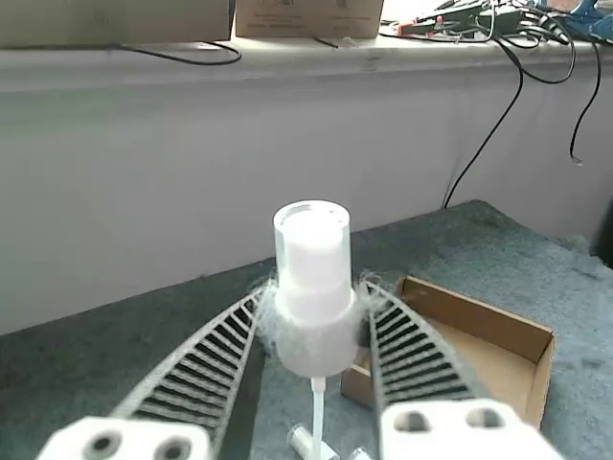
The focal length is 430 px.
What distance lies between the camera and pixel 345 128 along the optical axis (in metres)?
0.531

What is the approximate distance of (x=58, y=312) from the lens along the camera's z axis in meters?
0.450

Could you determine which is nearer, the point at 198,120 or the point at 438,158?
the point at 198,120

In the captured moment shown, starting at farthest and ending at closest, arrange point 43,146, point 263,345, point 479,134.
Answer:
1. point 479,134
2. point 43,146
3. point 263,345

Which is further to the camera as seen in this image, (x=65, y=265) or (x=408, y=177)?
(x=408, y=177)

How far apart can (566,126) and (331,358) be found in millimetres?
824

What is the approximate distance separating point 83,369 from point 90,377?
0.52 inches

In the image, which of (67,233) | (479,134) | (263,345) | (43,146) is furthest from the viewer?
(479,134)

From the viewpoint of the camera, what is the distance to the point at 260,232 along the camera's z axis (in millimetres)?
538

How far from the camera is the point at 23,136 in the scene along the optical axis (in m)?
0.358

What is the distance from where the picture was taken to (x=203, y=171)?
45.9cm

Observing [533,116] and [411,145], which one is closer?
[411,145]

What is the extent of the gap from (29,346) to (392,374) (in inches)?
17.92

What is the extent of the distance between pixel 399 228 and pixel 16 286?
51.4 centimetres

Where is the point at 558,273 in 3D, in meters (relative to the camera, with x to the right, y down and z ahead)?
(0.352, 0.062, 0.604)

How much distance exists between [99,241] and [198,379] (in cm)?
38.7

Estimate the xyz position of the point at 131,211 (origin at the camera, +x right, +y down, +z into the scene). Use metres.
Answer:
(-0.176, -0.018, 0.438)

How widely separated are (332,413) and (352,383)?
32 mm

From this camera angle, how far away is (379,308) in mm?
118

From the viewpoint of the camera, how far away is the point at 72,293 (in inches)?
17.64

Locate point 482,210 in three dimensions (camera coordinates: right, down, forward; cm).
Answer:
(31.3, -3.3, 77.1)

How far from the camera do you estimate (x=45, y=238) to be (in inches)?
15.99

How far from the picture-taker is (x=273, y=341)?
11.9 cm
